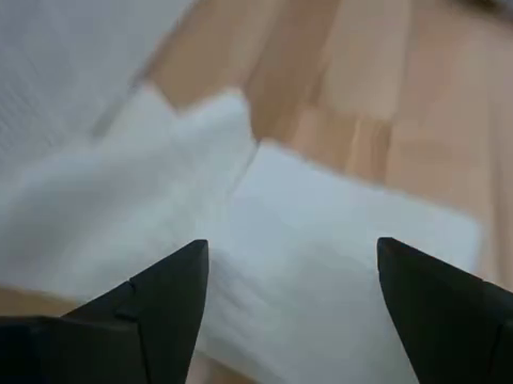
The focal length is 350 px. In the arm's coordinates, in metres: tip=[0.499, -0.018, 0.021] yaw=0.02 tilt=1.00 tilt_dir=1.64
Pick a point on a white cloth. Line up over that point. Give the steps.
White cloth: pixel (275, 245)
Going straight down, the gripper lands at: (299, 284)
Gap right in the picture ~ -0.009 m
Gap up in the picture ~ 0.016 m
Picture right, in the arm's axes = (cos(yaw), sin(yaw)) = (cos(0.02), sin(0.02)) = (1.000, 0.020)
Picture up, in the arm's axes = (-sin(yaw), cos(yaw)) = (-0.020, 1.000)
Move = gap right * picture right + gap up * picture up = -0.009 * (1.000, 0.020) + 0.016 * (-0.020, 1.000) = (-0.009, 0.016) m
Goal = tip + move = (0.499, -0.018) + (-0.009, 0.016) = (0.490, -0.002) m
Distance to move = sqrt((-0.009)**2 + 0.016**2) = 0.018 m
Already lined up (within 0.02 m)? 0.018 < 0.02, so yes
